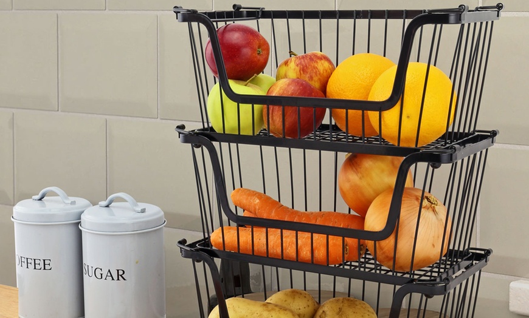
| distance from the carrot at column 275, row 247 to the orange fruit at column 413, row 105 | 0.188 meters |
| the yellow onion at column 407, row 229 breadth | 0.075 meters |
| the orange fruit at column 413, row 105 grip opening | 0.073 meters |
